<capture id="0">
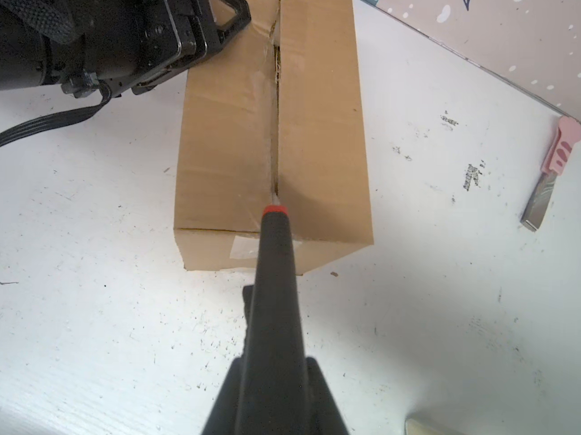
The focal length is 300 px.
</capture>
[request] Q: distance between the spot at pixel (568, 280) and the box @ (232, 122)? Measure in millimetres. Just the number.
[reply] 534
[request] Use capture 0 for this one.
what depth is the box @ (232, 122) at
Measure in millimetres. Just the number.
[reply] 197
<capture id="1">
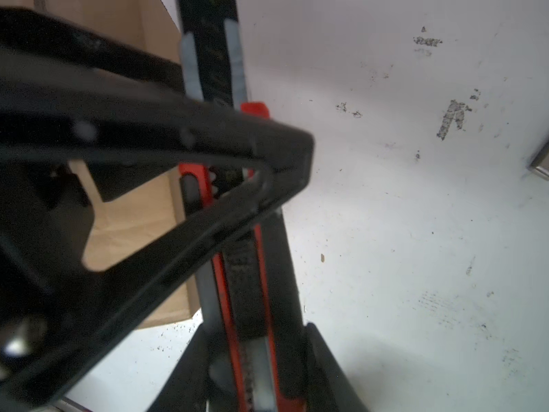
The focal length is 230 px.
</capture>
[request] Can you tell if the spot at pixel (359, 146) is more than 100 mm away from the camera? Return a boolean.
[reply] true
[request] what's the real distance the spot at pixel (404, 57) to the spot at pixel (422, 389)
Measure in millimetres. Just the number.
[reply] 364
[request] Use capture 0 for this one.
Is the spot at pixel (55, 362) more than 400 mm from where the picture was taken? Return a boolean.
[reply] false
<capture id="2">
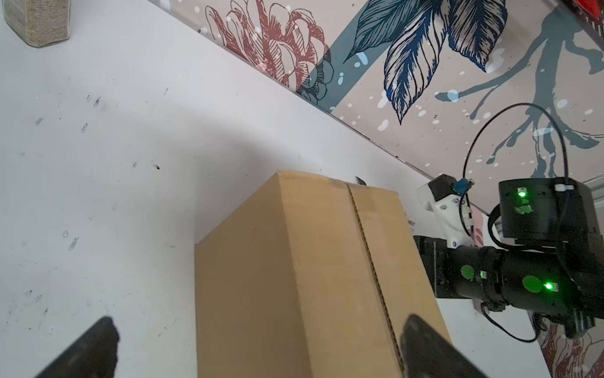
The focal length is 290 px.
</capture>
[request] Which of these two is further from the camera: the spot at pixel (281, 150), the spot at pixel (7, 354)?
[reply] spot at pixel (281, 150)
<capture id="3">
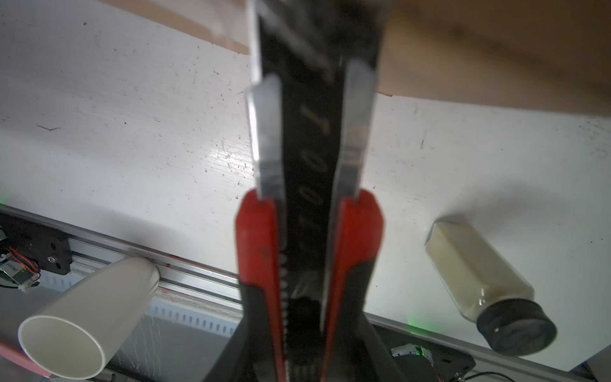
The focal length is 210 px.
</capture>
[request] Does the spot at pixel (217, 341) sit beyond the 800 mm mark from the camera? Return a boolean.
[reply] false
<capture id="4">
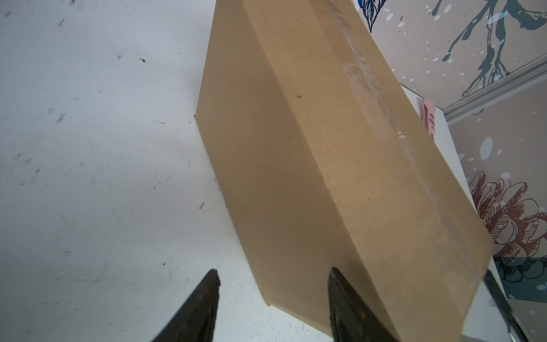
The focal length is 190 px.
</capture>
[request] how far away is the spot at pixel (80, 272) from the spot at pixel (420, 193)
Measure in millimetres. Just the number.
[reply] 270
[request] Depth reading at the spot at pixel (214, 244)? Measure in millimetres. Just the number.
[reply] 212
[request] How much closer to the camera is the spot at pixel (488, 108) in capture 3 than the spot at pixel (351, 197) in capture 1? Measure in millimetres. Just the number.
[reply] 100
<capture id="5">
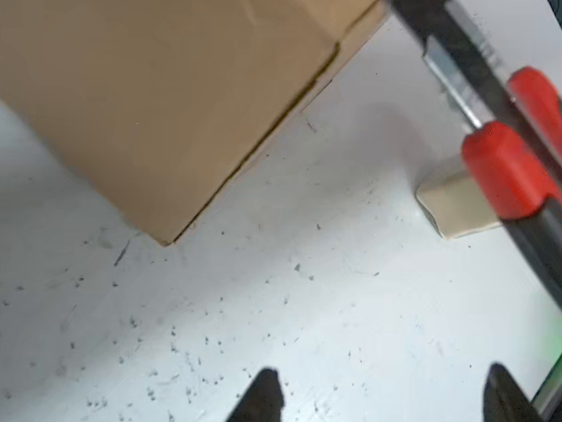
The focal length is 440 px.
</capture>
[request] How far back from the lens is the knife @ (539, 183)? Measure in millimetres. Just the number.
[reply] 80
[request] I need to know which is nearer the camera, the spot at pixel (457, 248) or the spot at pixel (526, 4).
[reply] spot at pixel (457, 248)
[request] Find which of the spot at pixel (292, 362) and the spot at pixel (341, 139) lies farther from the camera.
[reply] spot at pixel (341, 139)
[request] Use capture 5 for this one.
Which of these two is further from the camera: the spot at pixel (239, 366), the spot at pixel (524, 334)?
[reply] spot at pixel (524, 334)
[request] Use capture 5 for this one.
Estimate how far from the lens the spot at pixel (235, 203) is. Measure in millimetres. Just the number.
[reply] 253
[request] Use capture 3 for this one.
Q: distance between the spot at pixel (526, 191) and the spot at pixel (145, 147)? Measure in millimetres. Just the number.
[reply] 394
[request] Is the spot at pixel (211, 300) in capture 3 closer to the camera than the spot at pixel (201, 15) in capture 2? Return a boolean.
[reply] true
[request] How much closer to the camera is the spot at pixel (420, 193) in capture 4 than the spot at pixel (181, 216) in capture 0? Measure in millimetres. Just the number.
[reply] 46
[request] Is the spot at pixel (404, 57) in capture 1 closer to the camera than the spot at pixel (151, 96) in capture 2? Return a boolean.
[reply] true
